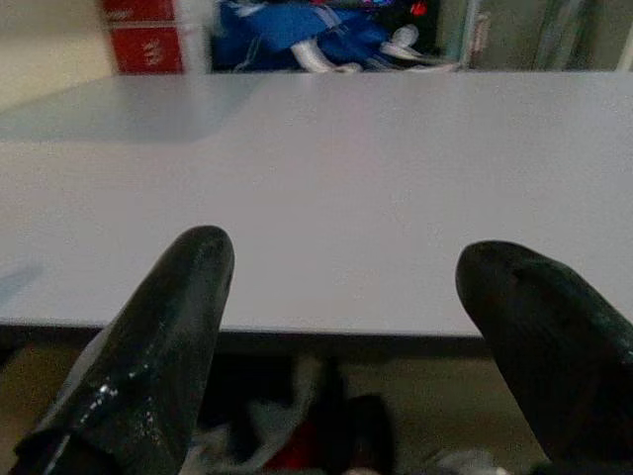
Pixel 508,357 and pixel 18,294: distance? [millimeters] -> 262 mm
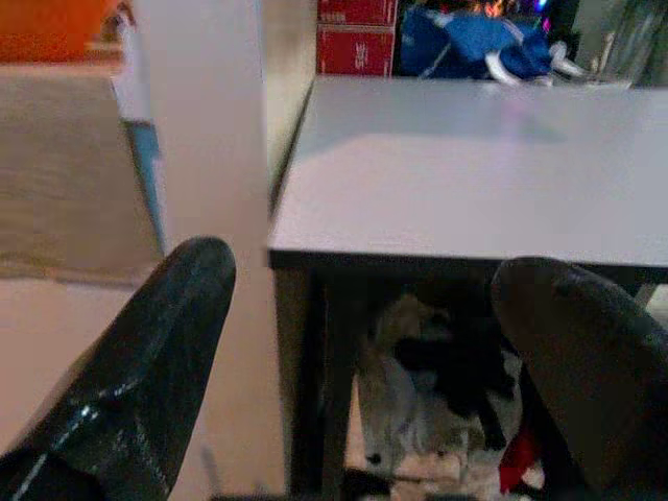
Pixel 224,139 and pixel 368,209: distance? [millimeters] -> 136 mm
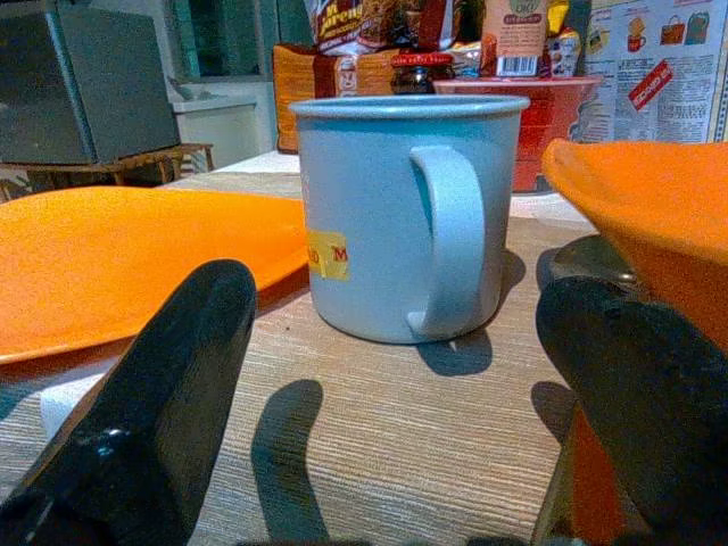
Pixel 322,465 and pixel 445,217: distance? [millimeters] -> 68 mm
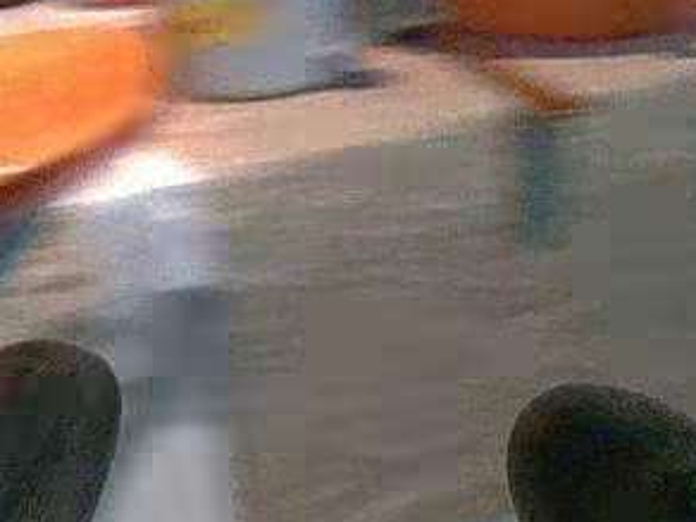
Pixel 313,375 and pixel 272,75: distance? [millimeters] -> 109 mm
